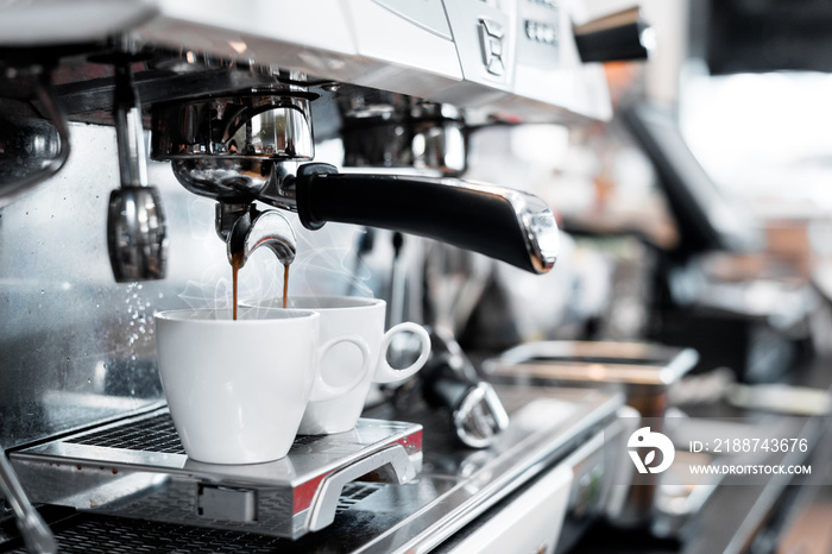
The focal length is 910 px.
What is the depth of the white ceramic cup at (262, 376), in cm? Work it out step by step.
Edge pixels: (157, 362), (371, 362)
Physical span ≈ 11.0 cm
Span in the image = 371 - 157 = 214 px
Distance from the camera = focal length × physical span / span in the image = 910 × 11.0 / 214 = 46.8 cm
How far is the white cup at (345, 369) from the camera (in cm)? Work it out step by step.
Edge pixels: (299, 433), (427, 332)
Physical span ≈ 10.2 cm
Span in the image = √((427 - 299)² + (433 - 332)²) = 163 px
Distance from the camera = focal length × physical span / span in the image = 910 × 10.2 / 163 = 56.9 cm
